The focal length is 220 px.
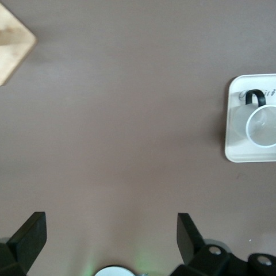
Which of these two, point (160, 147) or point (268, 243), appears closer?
point (160, 147)

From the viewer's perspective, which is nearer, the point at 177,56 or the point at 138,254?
the point at 177,56

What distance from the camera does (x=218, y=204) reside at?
639mm

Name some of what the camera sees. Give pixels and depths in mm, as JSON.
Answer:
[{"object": "cup", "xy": [268, 125], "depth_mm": 572}]

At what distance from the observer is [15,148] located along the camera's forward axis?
59.0 cm

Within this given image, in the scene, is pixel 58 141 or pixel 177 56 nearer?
pixel 177 56

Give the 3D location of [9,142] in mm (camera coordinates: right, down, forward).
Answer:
(-351, 12, 586)

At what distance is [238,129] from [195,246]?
1.645 ft

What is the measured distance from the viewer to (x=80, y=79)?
551mm

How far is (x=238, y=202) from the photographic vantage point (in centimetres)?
63.8

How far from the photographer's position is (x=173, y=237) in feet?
2.175

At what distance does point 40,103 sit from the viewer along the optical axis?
22.16 inches

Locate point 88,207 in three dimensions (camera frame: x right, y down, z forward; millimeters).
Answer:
(-143, 201, 636)

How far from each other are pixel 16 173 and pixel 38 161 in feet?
0.258

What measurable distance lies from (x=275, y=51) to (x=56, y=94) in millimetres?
540

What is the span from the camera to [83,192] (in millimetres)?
625

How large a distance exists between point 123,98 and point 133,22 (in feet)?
0.583

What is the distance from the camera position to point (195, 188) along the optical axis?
626 mm
